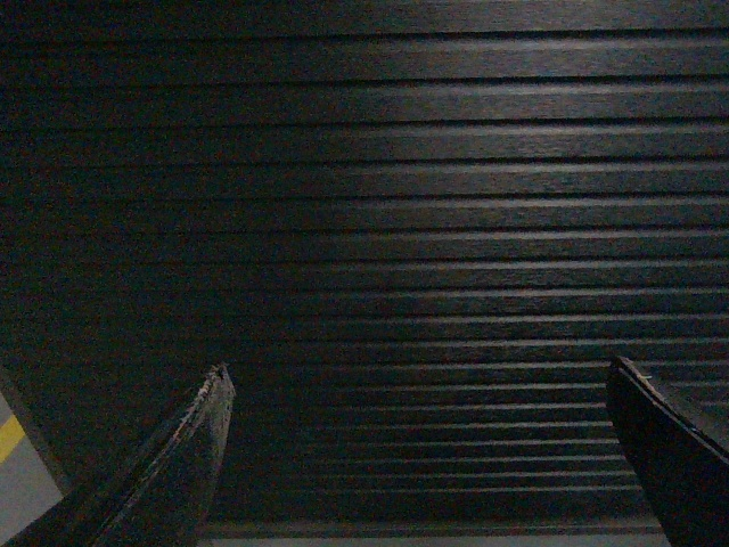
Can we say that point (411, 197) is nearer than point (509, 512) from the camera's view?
Yes

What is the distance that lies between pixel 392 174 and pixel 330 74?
6.6 cm

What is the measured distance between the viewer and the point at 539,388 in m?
0.366

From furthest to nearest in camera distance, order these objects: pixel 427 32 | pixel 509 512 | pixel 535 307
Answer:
pixel 509 512, pixel 535 307, pixel 427 32

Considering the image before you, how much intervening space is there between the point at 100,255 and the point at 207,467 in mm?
272

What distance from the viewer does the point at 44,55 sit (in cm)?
24.6

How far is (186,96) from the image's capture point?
255mm

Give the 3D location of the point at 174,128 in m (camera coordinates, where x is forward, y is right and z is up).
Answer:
(0.264, -0.115, 0.090)

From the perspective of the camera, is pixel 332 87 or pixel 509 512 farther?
pixel 509 512

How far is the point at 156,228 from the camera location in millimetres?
296

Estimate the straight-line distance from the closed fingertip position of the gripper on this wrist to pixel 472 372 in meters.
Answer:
0.269

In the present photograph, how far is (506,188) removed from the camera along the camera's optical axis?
0.283 metres

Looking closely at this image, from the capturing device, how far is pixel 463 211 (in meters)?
0.289

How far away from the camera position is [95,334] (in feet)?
1.109

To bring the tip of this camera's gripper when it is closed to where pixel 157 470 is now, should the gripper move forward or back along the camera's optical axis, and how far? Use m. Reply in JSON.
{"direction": "back", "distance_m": 0.029}

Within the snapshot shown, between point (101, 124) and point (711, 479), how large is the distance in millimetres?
310

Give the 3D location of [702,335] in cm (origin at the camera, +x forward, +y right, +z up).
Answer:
(32.9, 23.6, -3.7)

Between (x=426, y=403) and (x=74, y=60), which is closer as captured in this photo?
(x=74, y=60)

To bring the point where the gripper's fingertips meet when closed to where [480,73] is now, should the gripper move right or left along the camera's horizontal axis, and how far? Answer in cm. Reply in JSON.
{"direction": "right", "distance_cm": 4.8}

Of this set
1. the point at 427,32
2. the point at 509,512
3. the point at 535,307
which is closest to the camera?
the point at 427,32

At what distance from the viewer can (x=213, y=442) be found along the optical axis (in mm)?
89

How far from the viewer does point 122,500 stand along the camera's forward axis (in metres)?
0.065

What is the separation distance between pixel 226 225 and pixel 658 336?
31.4 cm

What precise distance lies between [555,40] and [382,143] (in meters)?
0.106

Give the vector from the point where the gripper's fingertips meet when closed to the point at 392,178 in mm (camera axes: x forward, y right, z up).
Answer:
(178, 2, 87)

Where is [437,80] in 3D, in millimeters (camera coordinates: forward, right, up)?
(253, 35, 113)

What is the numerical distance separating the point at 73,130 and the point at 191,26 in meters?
0.096
